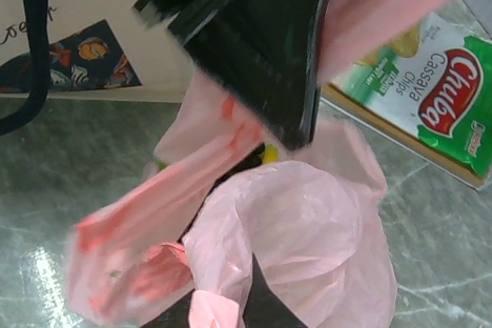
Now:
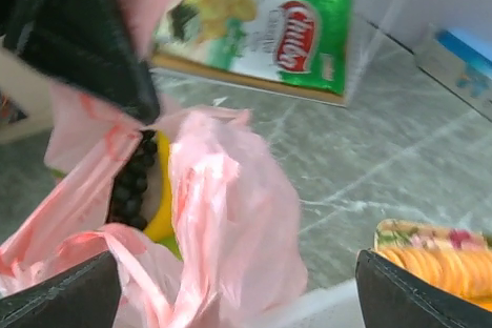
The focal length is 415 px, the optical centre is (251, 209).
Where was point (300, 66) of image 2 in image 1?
[443, 127]
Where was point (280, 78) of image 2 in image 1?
[417, 133]
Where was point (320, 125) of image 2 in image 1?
[442, 201]
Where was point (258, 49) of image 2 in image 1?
[404, 93]
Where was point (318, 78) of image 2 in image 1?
[459, 148]
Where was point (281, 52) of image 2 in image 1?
[429, 104]
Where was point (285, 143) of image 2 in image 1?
[396, 208]
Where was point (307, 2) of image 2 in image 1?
[476, 56]
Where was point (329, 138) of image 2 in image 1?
[448, 220]
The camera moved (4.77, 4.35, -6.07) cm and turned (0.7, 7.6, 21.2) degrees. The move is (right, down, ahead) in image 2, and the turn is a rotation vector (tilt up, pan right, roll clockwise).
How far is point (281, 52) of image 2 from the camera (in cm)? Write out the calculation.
In image 1: (429, 104)
Lens distortion: small
Corrected for the turn = (429, 104) rotated by (-0.7, -7.6, -21.2) degrees = (322, 68)
Disparity in x = 322 - 281 = 41 px
Pixels from centre = 322 - 251 = 71 px
Depth = (focal length * move right - pixels from centre * move ahead) / disparity = (415 * 4.77 - 71 * (-6.07)) / 41 = (1979.55 - (-430.97)) / 41 = 2410.52 / 41 = 58.8 cm
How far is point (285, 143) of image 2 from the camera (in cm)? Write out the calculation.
In image 1: (396, 208)
Lens distortion: small
Corrected for the turn = (396, 208) rotated by (-0.7, -7.6, -21.2) degrees = (329, 172)
Disparity in x = 329 - 285 = 44 px
Pixels from centre = 329 - 251 = 78 px
Depth = (focal length * move right - pixels from centre * move ahead) / disparity = (415 * 4.77 - 78 * (-6.07)) / 44 = (1979.55 - (-473.46)) / 44 = 2453.01 / 44 = 55.8 cm
